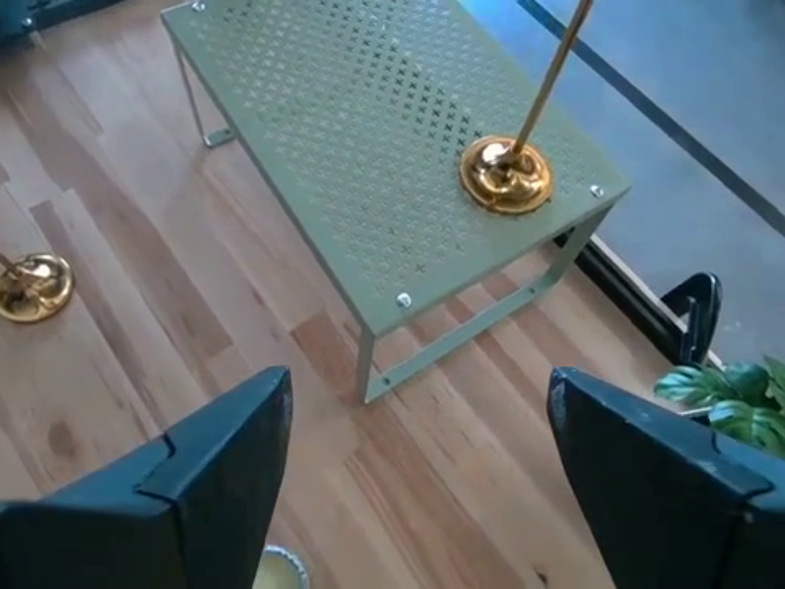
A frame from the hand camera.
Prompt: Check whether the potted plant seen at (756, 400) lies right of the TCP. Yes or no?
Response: yes

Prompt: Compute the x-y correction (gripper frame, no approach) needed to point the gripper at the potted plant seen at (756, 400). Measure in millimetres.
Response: It's 251 mm right and 141 mm down.

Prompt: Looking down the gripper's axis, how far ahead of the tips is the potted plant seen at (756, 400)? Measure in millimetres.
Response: Around 221 mm to go.

